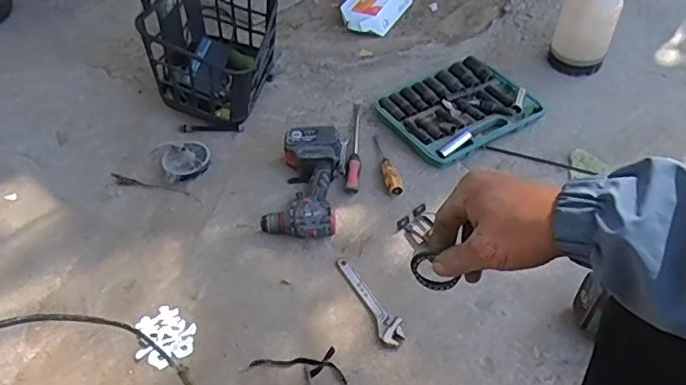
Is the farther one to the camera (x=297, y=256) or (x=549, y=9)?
(x=549, y=9)

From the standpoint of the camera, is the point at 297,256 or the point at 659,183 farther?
the point at 297,256

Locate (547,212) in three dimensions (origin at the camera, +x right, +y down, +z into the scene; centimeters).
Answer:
(14.3, 1.4, 38.1)

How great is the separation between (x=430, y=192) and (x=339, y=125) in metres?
0.29

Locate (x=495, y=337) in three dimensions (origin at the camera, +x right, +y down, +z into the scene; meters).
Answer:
(0.249, 0.237, 0.885)

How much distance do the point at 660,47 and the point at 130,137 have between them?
1.35 meters

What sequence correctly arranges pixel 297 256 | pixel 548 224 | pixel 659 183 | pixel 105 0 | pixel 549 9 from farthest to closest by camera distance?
pixel 105 0, pixel 549 9, pixel 297 256, pixel 548 224, pixel 659 183

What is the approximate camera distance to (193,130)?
1.25 meters

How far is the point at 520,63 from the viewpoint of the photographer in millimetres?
1399

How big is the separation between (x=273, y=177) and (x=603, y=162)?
2.299ft

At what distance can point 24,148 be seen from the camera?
1231 mm

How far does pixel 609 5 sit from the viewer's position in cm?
122.5

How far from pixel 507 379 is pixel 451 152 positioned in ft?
1.57

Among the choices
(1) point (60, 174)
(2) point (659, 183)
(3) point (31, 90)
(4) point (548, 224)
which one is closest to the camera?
(2) point (659, 183)

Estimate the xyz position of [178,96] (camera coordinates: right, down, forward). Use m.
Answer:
(-0.370, -0.216, 1.222)

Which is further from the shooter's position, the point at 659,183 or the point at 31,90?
the point at 31,90

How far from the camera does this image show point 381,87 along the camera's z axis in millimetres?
1328

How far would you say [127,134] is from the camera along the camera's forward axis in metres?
1.25

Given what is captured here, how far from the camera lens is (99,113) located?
130.6cm

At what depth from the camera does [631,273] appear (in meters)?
0.34

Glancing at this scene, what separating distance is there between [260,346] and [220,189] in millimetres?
369

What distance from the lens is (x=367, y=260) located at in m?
1.00

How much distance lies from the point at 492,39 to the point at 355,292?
33.82 inches
